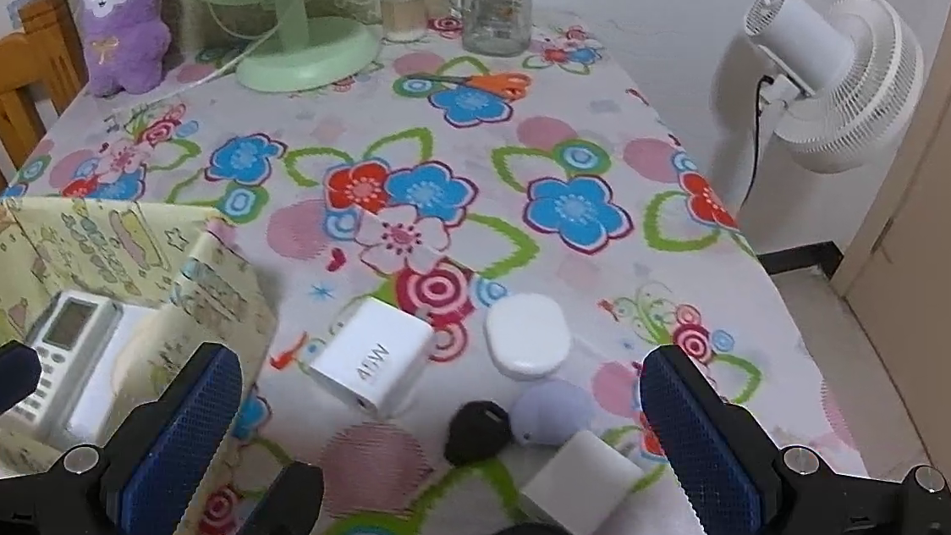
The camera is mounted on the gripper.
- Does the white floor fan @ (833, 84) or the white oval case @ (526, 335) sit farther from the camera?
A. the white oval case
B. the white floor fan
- B.
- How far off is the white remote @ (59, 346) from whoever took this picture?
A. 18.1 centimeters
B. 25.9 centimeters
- B.
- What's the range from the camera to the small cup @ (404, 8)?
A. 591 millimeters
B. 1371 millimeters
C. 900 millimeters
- A.
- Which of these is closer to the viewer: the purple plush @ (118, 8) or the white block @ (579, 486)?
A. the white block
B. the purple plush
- A.
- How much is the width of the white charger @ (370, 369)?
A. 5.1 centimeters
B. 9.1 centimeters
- A.
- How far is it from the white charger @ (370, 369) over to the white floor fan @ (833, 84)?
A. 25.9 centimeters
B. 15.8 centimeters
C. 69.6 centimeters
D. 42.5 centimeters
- C.
